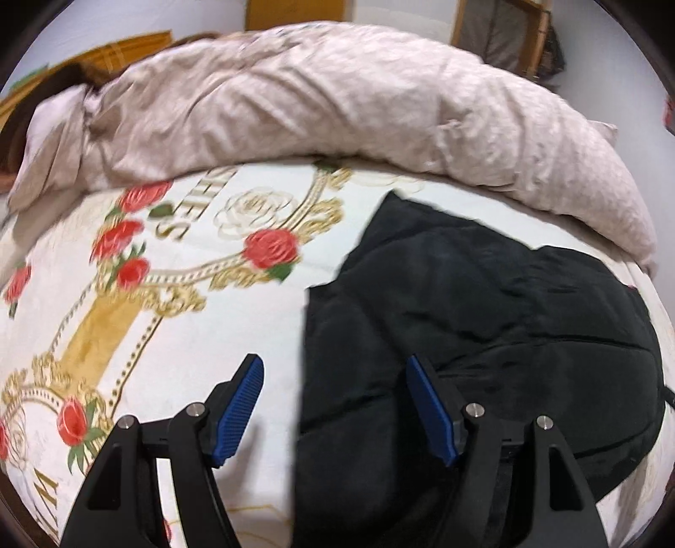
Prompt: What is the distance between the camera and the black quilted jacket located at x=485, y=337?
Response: 5.1 inches

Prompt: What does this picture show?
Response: It shows a gripper's view of a bed with a rose-patterned sheet, a black quilted garment lying on it and a rolled pale duvet behind.

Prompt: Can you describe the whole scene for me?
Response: A bed is covered with a white sheet printed with red roses, gold ornament and some lettering, and a bunched-up pale pinkish duvet lies across its far side. A black, puffy quilted item that looks like a jacket is spread on the right of the sheet. Two pairs of black gripper fingers with ridged blue pads stick up from the bottom of the view.

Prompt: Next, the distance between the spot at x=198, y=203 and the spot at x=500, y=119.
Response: 20.7 inches

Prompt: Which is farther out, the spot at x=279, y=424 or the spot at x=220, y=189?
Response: The spot at x=220, y=189

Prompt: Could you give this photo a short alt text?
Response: Black gripper fingers with blue pads reach over a bed where a dark padded item lies on a floral sheet.

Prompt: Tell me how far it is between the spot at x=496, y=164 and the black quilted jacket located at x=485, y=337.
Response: 15.4 inches

